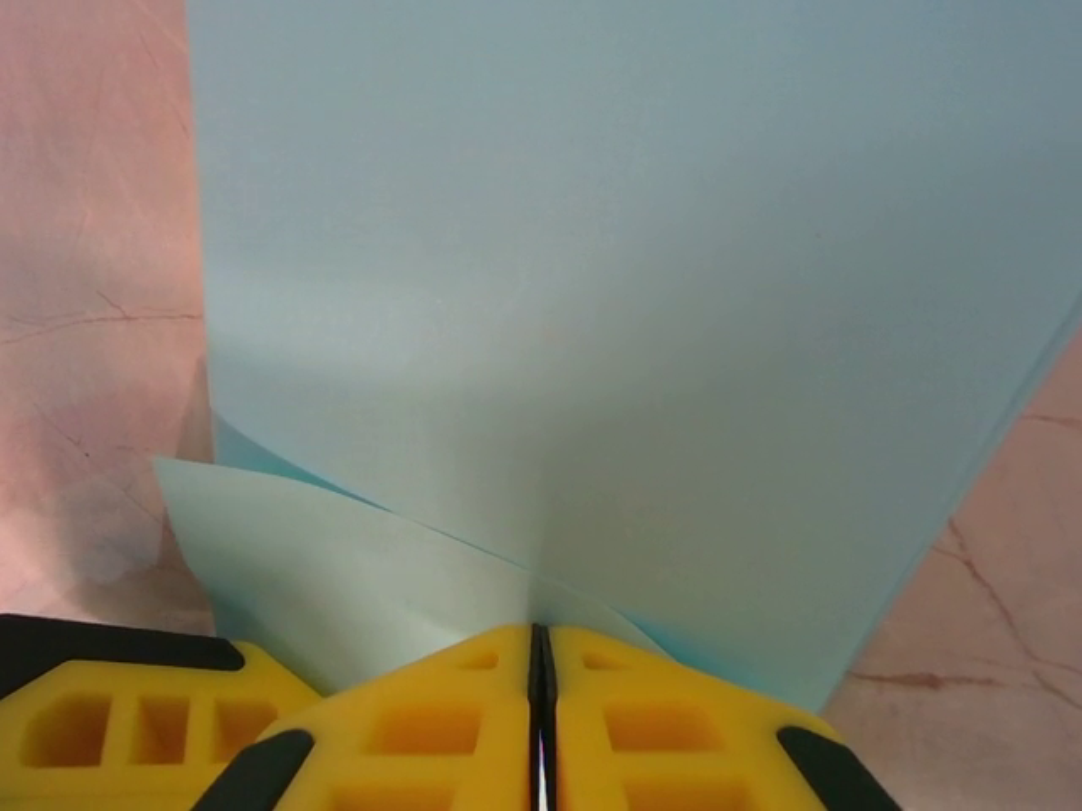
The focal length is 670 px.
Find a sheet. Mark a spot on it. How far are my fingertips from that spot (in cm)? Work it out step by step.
Where the fingertips would meet: at (543, 658), depth ≈ 9.3 cm
Sheet: at (643, 254), depth ≈ 6.8 cm
Forward = object depth - fingertip depth = 6.8 - 9.3 = -2.5 cm
Right of the fingertips ≈ 1.0 cm
Down from the fingertips ≈ -5.1 cm
Straight-line distance = sqrt(forward^2 + right^2 + down^2) = sqrt((-2.5)^2 + 1.0^2 + (-5.1)^2) = 5.8 cm
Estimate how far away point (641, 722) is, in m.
0.07
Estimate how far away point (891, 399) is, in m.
0.06
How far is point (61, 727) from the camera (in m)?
0.10
